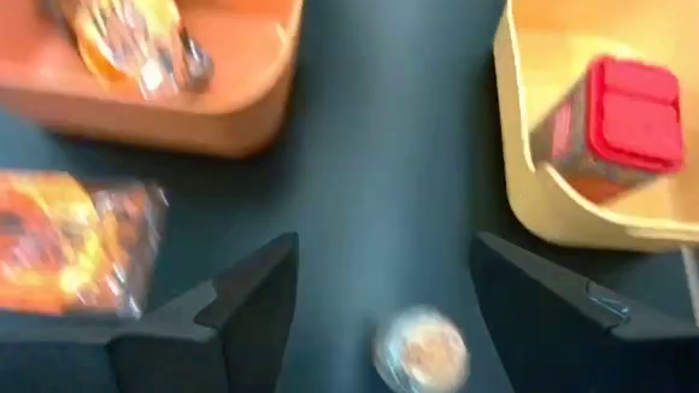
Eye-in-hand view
Which of the tiny silver-lidded jar at column 420, row 348 and the red cube box at column 614, row 124 is closer to the fingertips of the robot arm?
Closest is the tiny silver-lidded jar.
